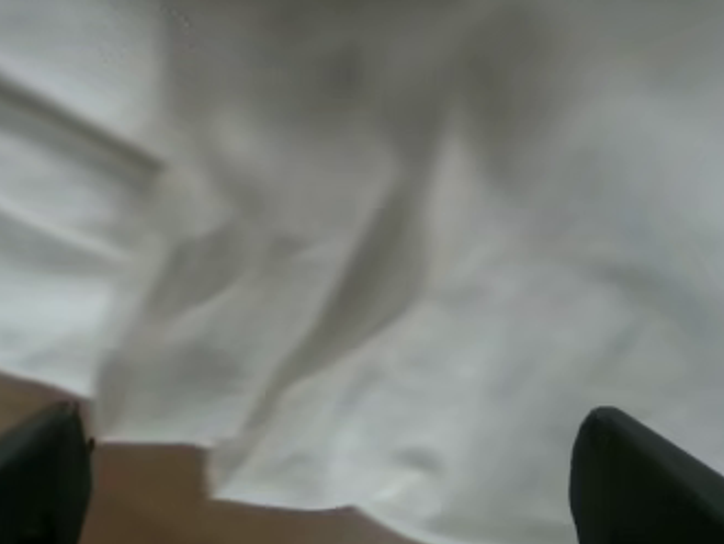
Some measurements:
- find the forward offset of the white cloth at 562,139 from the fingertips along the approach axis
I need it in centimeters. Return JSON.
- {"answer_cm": 6.6}
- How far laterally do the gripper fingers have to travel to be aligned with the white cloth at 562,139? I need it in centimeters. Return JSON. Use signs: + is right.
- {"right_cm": 4.8}
